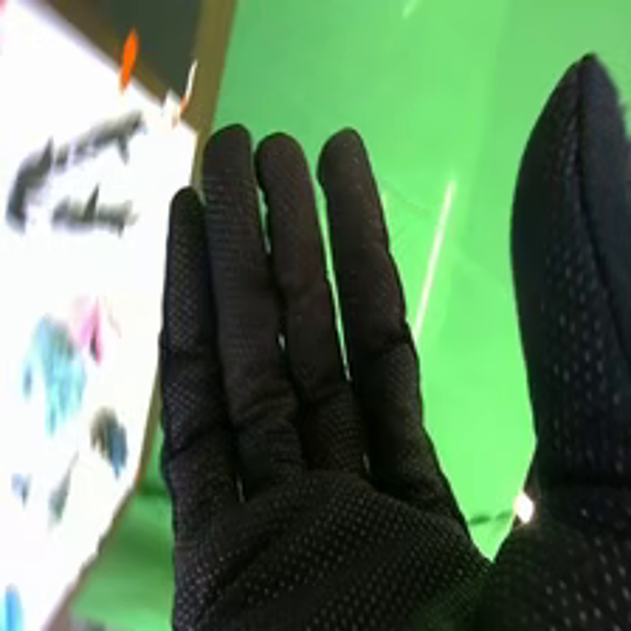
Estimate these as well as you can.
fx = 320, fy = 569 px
**Question:** I want to know how far the point seen at (x=43, y=119) is from the camera. In inches, please. Digits only.
**Answer:** 7.9

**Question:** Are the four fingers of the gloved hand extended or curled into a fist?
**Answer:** The four fingers are extended.

**Question:** Which has the larger depth value, pixel (x=54, y=229) or pixel (x=83, y=254)?
**Answer:** pixel (x=83, y=254)

**Question:** what depth is pixel (x=333, y=119) at
In inches, please. Digits only.
**Answer:** 23.0

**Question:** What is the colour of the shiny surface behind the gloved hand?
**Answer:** The surface is bright green.

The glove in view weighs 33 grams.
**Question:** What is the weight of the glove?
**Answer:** The glove weighs 33 grams.

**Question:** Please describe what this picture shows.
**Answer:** The picture shows a dark gloved hand with a dotted texture in front of a plain, shiny surface, with a blurred white area bearing multicoloured patches on the left.

